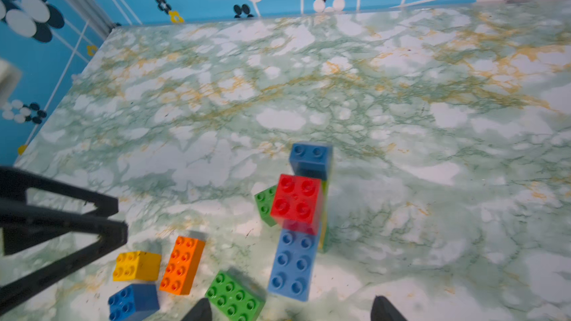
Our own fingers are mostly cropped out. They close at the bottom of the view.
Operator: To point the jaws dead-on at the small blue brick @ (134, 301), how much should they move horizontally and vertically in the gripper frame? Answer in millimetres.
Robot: left by 177 millimetres, then down by 142 millimetres
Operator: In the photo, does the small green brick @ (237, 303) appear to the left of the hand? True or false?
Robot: true
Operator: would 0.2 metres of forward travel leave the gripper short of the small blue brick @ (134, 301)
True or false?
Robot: false
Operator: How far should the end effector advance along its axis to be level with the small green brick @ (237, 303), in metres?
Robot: 0.104 metres
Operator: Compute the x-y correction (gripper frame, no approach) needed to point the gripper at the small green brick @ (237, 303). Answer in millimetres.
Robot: left by 56 millimetres, then down by 135 millimetres
